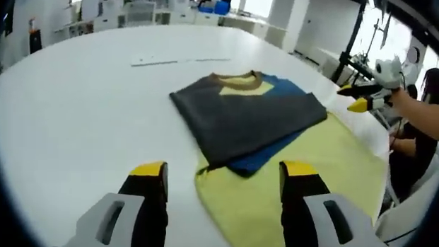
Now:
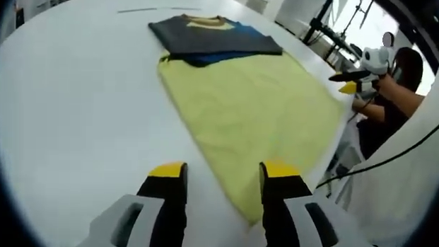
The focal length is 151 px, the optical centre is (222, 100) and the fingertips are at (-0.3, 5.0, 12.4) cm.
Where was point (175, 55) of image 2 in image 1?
[217, 164]
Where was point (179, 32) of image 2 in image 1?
[213, 108]
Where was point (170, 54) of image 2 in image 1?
[210, 164]
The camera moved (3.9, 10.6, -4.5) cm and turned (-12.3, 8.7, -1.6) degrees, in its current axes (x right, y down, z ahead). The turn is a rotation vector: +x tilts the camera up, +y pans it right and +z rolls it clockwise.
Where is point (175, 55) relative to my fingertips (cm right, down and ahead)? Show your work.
Match in image 1: (217, 164)
Lens distortion: too large to triangulate
Depth by eye ≈ 22.1 cm
Right of the camera ≈ -7.4 cm
Down from the camera ≈ -7.1 cm
Offset = (right, down, depth) - fingertips = (-7.4, -7.1, 22.1) - (-0.3, 5.0, 12.4) = (-7.1, -12.1, 9.7) cm
Between the fingers? no
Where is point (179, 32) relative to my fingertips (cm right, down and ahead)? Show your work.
Match in image 1: (213, 108)
Lens distortion: too large to triangulate
Depth by eye ≈ 28.1 cm
Right of the camera ≈ -8.9 cm
Down from the camera ≈ -14.2 cm
Offset = (right, down, depth) - fingertips = (-8.9, -14.2, 28.1) - (-0.3, 5.0, 12.4) = (-8.6, -19.2, 15.7) cm
Between the fingers? no
